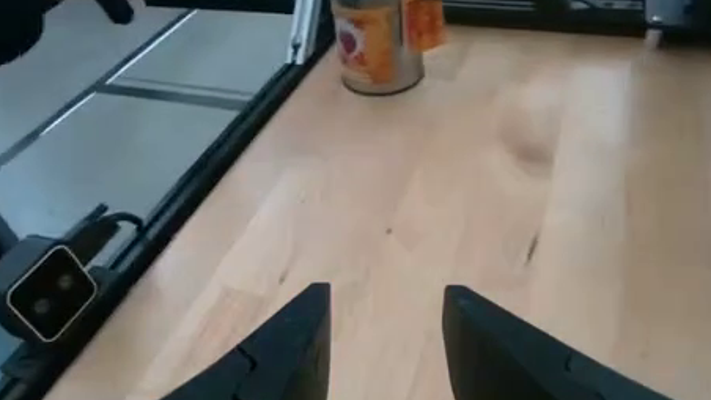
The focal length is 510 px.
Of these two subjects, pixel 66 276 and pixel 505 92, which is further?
pixel 505 92

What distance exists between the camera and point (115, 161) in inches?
70.62

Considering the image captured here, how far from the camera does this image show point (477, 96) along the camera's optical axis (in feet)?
1.423

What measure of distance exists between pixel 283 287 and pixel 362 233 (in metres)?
0.062

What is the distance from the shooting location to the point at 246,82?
6.873ft

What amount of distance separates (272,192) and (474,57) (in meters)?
0.239

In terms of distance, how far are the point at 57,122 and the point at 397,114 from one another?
2.052 meters

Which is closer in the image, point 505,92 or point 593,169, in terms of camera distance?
point 593,169

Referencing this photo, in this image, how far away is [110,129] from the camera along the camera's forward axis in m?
1.947

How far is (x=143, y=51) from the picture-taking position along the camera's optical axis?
2.443m

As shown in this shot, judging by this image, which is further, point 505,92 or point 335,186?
point 505,92

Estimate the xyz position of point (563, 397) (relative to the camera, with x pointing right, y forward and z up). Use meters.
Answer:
(0.025, 0.061, -0.024)

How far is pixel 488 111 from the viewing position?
41.9 cm

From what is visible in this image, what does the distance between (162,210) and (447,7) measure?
348mm

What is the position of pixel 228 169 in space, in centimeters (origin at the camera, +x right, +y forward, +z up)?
(-10.2, 41.1, 2.5)

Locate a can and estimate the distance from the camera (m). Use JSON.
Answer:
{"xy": [376, 25], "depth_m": 0.408}

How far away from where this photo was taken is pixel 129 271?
1.074ft

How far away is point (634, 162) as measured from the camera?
0.354m
